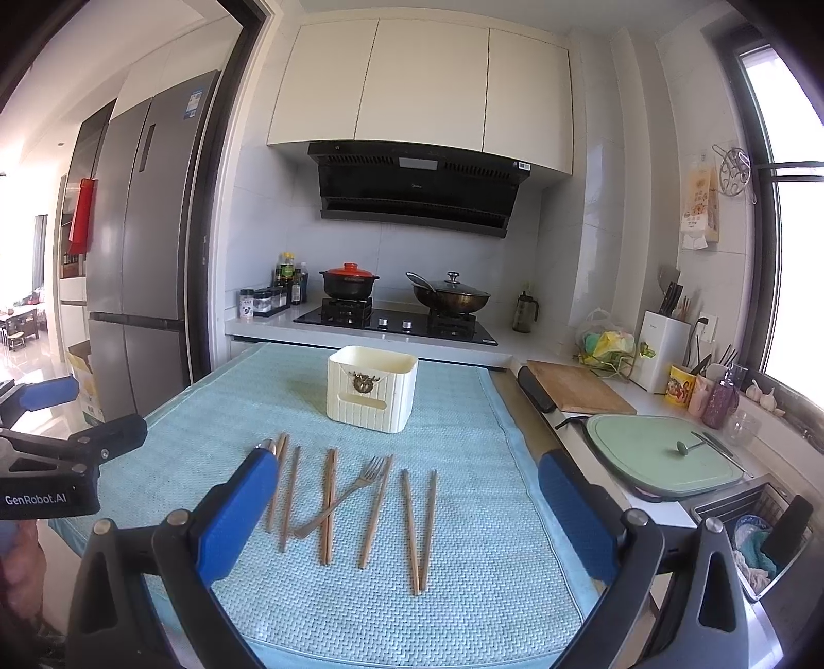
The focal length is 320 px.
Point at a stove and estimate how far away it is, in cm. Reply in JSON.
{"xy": [356, 314], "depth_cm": 123.3}
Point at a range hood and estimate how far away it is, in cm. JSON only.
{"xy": [390, 182], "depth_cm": 121.4}
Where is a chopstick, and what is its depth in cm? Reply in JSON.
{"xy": [381, 491], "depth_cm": 42.2}
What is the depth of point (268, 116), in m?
0.91
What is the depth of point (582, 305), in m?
1.02
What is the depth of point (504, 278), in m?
1.47
